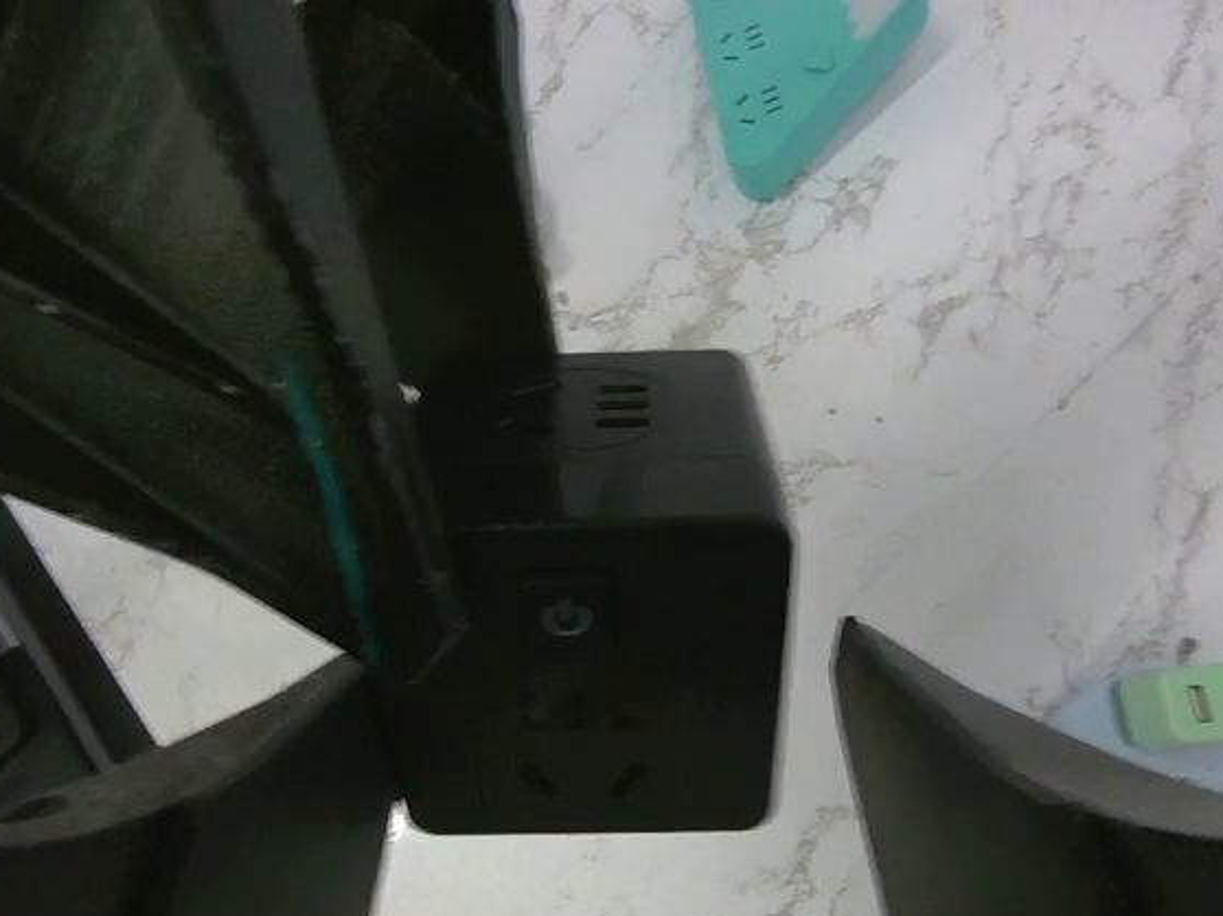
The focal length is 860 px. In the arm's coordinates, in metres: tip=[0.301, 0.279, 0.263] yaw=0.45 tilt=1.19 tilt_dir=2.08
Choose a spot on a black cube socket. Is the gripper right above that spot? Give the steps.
Black cube socket: at (608, 700)
Where the gripper would land: (624, 647)
Offset right in the picture ≈ 0.002 m
Offset up in the picture ≈ -0.012 m
Picture right, in the arm's axes = (cos(yaw), sin(yaw)) = (cos(0.45), sin(0.45)) = (0.900, 0.435)
Picture up, in the arm's axes = (-sin(yaw), cos(yaw)) = (-0.435, 0.900)
Move = offset right × picture right + offset up × picture up = 0.002 × (0.900, 0.435) + (-0.012) × (-0.435, 0.900) = (0.007, -0.010) m
New position = tip + move = (0.301, 0.279) + (0.007, -0.010) = (0.308, 0.269) m
Distance to move = √(0.007² + (-0.010)²) = 0.012 m
Lined up (within 0.02 m)? 0.012 < 0.02, so yes
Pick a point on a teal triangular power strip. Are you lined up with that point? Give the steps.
Teal triangular power strip: at (794, 66)
Where the gripper would land: (624, 647)
Offset right in the picture ≈ 0.058 m
Offset up in the picture ≈ 0.331 m
Picture right, in the arm's axes = (cos(yaw), sin(yaw)) = (cos(0.45), sin(0.45)) = (0.900, 0.435)
Picture up, in the arm's axes = (-sin(yaw), cos(yaw)) = (-0.435, 0.900)
Move = offset right × picture right + offset up × picture up = 0.058 × (0.900, 0.435) + 0.331 × (-0.435, 0.900) = (-0.092, 0.323) m
New position = tip + move = (0.301, 0.279) + (-0.092, 0.323) = (0.209, 0.602) m
Distance to move = √((-0.092)² + 0.323²) = 0.336 m
Lined up (within 0.02 m)? 0.336 ≥ 0.02, so no
